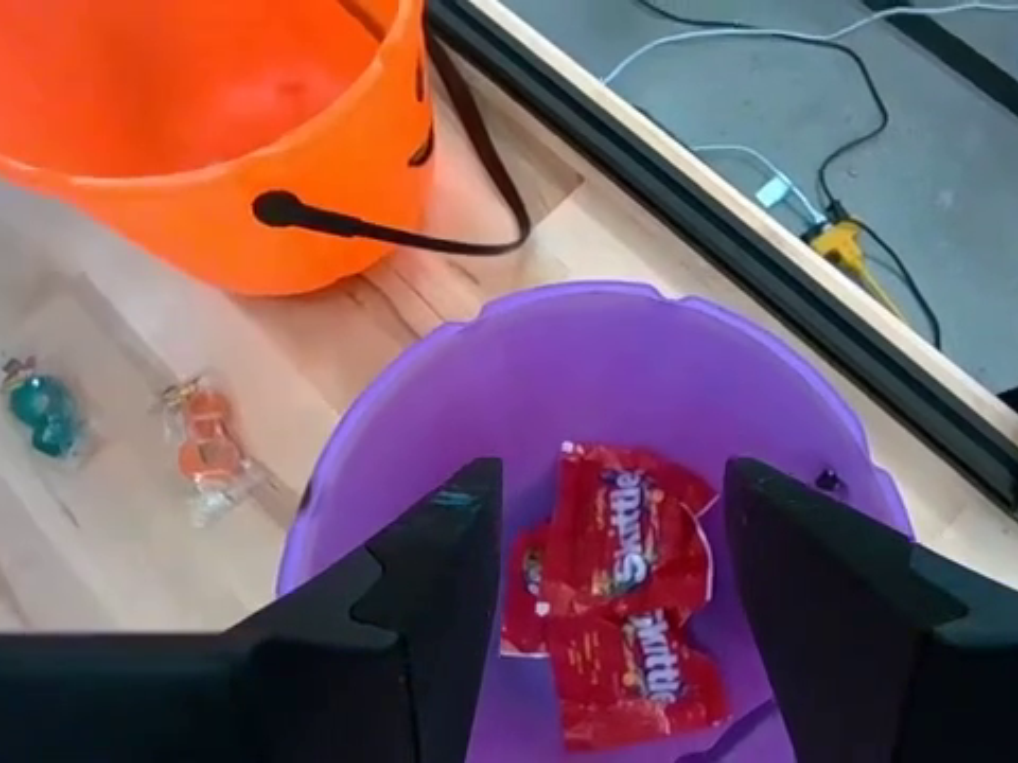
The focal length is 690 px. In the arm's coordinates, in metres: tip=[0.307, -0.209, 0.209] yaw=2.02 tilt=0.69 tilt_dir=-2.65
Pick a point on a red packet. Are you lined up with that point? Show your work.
Red packet: at (637, 681)
Going straight down, the gripper lands at: (608, 565)
Offset right in the picture ≈ 0.011 m
Offset up in the picture ≈ -0.043 m
Picture right, in the arm's axes = (cos(yaw), sin(yaw)) = (cos(2.02), sin(2.02)) = (-0.434, 0.901)
Picture up, in the arm's axes = (-sin(yaw), cos(yaw)) = (-0.901, -0.434)
Move = offset right × picture right + offset up × picture up = 0.011 × (-0.434, 0.901) + (-0.043) × (-0.901, -0.434) = (0.034, 0.029) m
Goal = tip + move = (0.307, -0.209) + (0.034, 0.029) = (0.341, -0.180) m
Distance to move = √(0.034² + 0.029²) = 0.045 m
Lined up (within 0.02 m)? 0.045 ≥ 0.02, so no
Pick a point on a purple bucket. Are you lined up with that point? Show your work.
Purple bucket: at (584, 361)
Going straight down, the gripper lands at: (608, 565)
Offset right in the picture ≈ -0.008 m
Offset up in the picture ≈ 0.066 m
Picture right, in the arm's axes = (cos(yaw), sin(yaw)) = (cos(2.02), sin(2.02)) = (-0.434, 0.901)
Picture up, in the arm's axes = (-sin(yaw), cos(yaw)) = (-0.901, -0.434)
Move = offset right × picture right + offset up × picture up = -0.008 × (-0.434, 0.901) + 0.066 × (-0.901, -0.434) = (-0.056, -0.036) m
Goal = tip + move = (0.307, -0.209) + (-0.056, -0.036) = (0.251, -0.245) m
Distance to move = √((-0.056)² + (-0.036)²) = 0.067 m
Lined up (within 0.02 m)? 0.067 ≥ 0.02, so no
